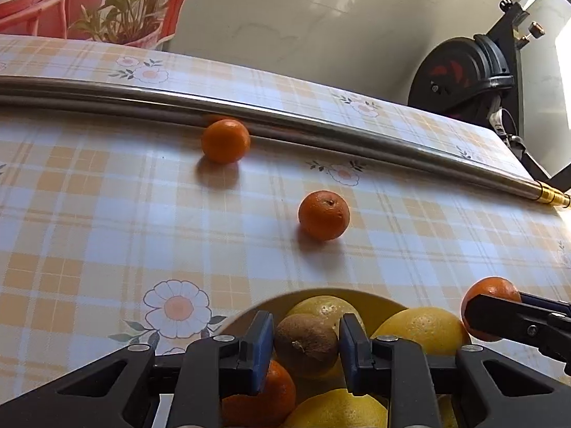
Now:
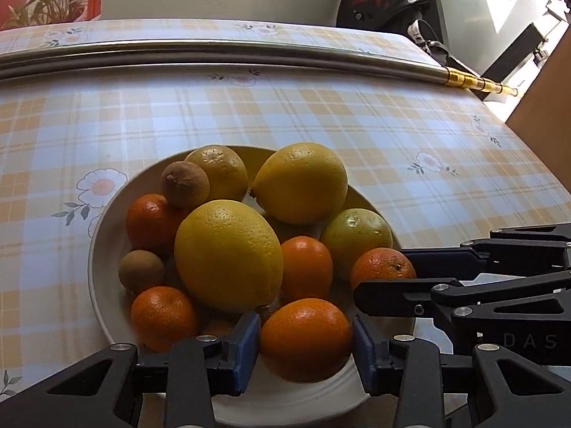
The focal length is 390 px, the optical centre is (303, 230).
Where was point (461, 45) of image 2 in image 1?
[533, 137]
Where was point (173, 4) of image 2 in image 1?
[249, 39]
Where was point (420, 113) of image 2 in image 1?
[514, 238]
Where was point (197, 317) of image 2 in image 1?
out of view
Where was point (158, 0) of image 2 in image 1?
[235, 31]
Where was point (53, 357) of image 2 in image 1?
out of view
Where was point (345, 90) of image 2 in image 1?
[448, 203]
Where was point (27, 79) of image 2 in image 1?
[91, 118]
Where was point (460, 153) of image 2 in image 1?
[548, 292]
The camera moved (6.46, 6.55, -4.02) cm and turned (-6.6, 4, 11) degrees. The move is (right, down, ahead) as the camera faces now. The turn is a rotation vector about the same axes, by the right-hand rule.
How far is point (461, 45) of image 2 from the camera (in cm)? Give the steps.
In image 1: (533, 137)
Lens distortion: too large to triangulate
Estimated depth ≈ 124.8 cm
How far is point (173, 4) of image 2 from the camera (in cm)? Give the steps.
In image 1: (249, 39)
Lens distortion: too large to triangulate
Estimated depth ≈ 123.0 cm
